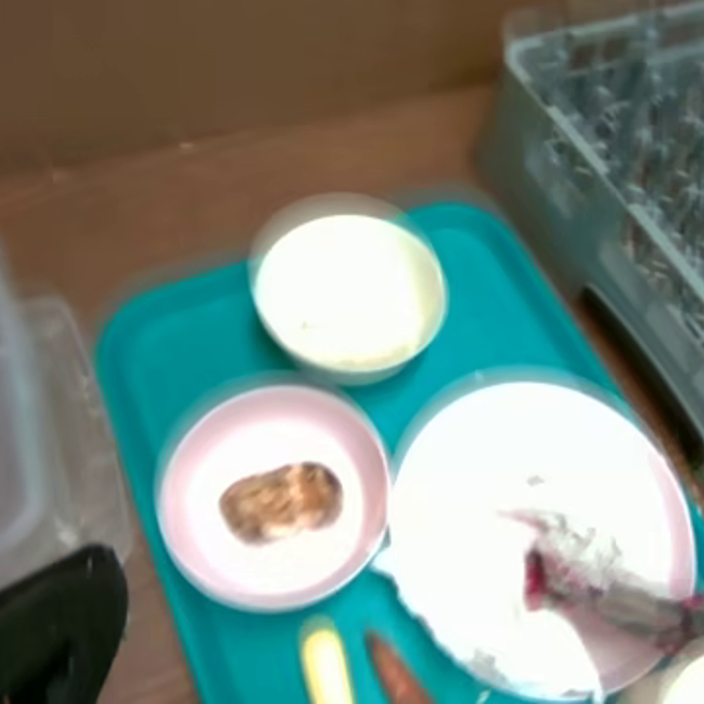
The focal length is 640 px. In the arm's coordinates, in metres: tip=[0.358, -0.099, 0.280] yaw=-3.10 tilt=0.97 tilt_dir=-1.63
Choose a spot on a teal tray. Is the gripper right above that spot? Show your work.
Teal tray: at (182, 345)
Going straight down, the gripper lands at: (349, 668)
Error right in the image ≈ -0.121 m
Error up in the image ≈ 0.188 m
Image right, in the arm's axes = (cos(yaw), sin(yaw)) = (cos(-3.10), sin(-3.10)) = (-0.999, -0.042)
Image up, in the arm's axes = (-sin(yaw), cos(yaw)) = (0.042, -0.999)
Move = error right · image right + error up · image up = -0.121 · (-0.999, -0.042) + 0.188 · (0.042, -0.999) = (0.129, -0.183) m
New position = tip + move = (0.358, -0.099) + (0.129, -0.183) = (0.487, -0.282) m
Distance to move = √(0.129² + (-0.183)²) = 0.224 m
Lined up (within 0.02 m)? 0.224 ≥ 0.02, so no
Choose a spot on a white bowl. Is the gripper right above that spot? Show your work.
White bowl: at (347, 282)
Going straight down, the gripper lands at: (349, 668)
Error right in the image ≈ -0.018 m
Error up in the image ≈ 0.234 m
Image right, in the arm's axes = (cos(yaw), sin(yaw)) = (cos(-3.10), sin(-3.10)) = (-0.999, -0.042)
Image up, in the arm's axes = (-sin(yaw), cos(yaw)) = (0.042, -0.999)
Move = error right · image right + error up · image up = -0.018 · (-0.999, -0.042) + 0.234 · (0.042, -0.999) = (0.028, -0.233) m
New position = tip + move = (0.358, -0.099) + (0.028, -0.233) = (0.386, -0.332) m
Distance to move = √(0.028² + (-0.233)²) = 0.235 m
Lined up (within 0.02 m)? 0.235 ≥ 0.02, so no
